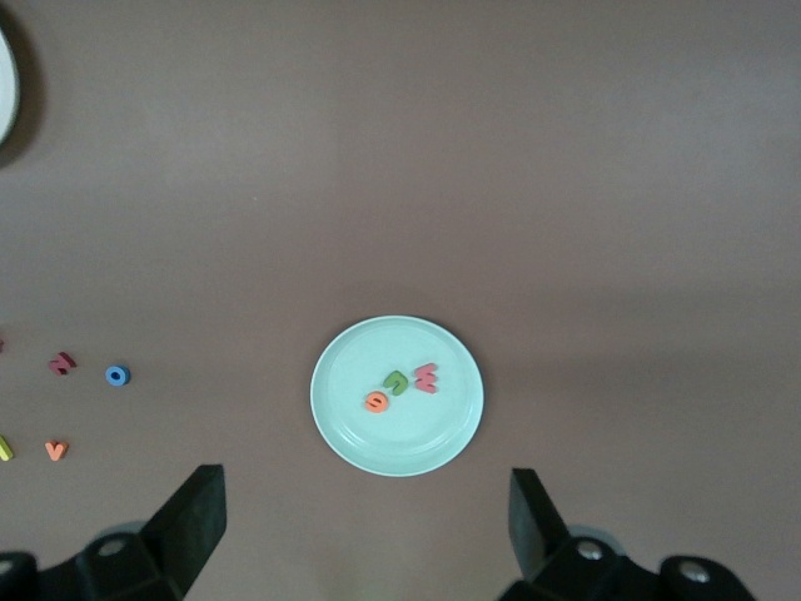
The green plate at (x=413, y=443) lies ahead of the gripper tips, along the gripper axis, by 40.6 centimeters.
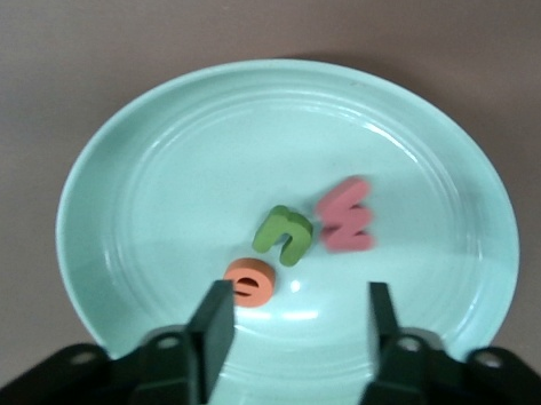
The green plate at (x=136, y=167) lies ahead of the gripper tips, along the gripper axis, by 3.3 centimeters.
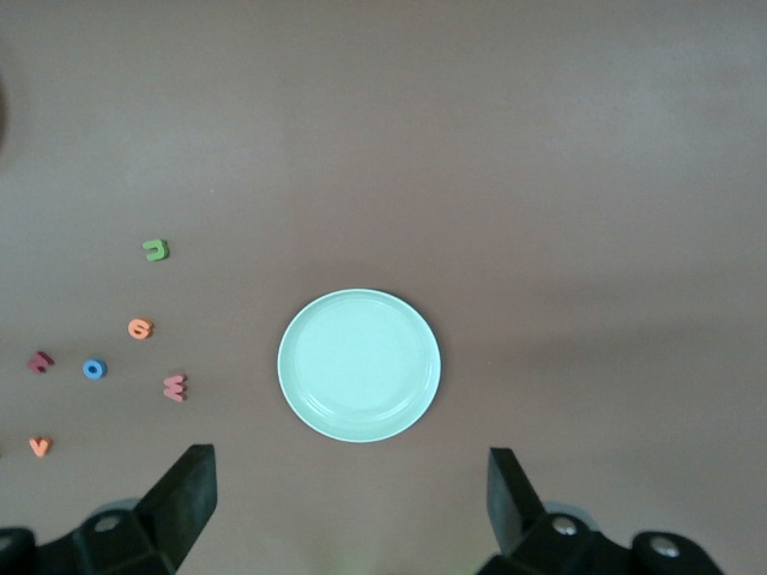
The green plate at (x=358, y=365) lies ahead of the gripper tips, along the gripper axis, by 41.4 centimeters.
